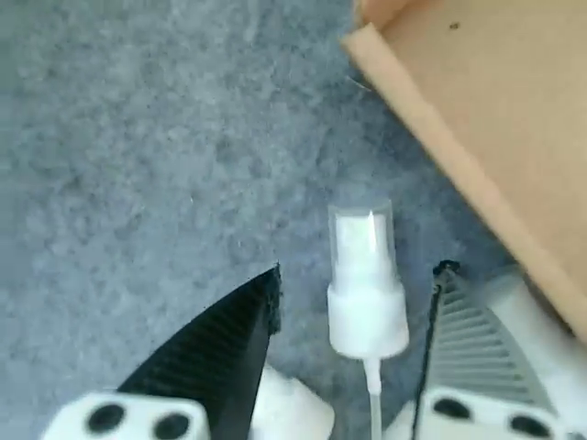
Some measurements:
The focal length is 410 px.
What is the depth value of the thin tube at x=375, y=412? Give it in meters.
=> 0.14 m
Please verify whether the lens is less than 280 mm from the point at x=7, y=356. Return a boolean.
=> true
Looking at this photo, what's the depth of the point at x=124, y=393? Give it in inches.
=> 3 in
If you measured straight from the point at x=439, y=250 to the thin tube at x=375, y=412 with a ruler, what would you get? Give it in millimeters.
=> 63 mm
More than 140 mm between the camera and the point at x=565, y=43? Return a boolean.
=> false
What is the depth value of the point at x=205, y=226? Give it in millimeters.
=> 132 mm
